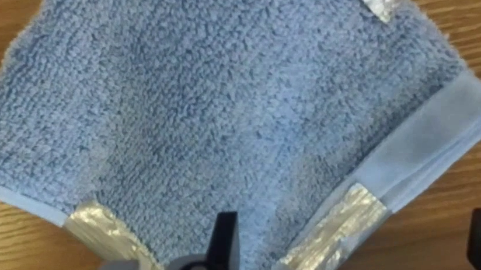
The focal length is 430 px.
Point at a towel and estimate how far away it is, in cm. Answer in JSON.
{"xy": [208, 90], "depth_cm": 16.7}
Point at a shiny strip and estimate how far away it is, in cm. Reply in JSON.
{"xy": [358, 214], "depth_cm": 19.5}
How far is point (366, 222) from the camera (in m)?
0.198
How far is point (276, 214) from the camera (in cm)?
19.1
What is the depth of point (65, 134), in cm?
17.9
